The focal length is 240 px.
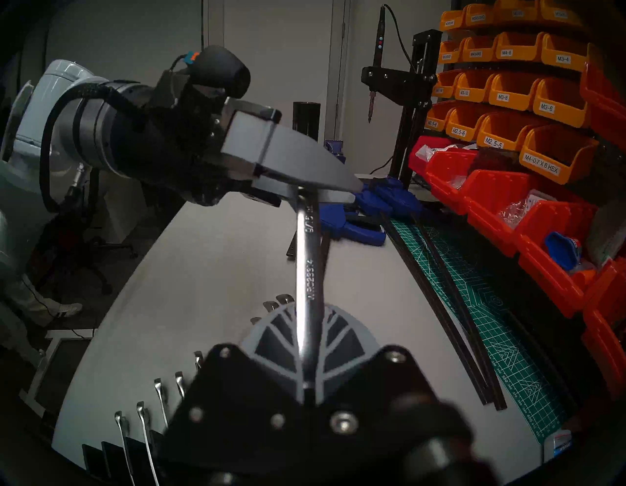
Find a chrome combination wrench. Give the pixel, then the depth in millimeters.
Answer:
[309,264], 121 millimeters

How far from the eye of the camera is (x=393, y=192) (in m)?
0.477

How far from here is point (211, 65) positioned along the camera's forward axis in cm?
15.5

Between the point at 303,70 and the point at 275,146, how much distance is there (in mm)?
2154

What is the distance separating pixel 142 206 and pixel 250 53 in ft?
5.588

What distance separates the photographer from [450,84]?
0.466 meters

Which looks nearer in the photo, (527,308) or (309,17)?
(527,308)

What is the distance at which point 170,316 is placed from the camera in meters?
0.255

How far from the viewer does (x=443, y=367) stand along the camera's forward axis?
0.724 feet

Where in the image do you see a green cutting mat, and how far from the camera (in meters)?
(473, 305), 0.293 meters

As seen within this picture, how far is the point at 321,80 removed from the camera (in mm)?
1885

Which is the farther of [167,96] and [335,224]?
[335,224]

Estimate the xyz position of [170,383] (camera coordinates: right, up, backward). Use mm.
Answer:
(-125, -129, -192)

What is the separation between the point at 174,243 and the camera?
1.231 ft

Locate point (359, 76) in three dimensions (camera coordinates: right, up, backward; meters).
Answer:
(0.403, 1.312, -1.767)

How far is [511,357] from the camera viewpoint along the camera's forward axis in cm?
22.4

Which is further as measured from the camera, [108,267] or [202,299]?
[108,267]

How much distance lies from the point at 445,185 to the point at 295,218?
266 mm

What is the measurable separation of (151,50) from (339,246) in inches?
92.99
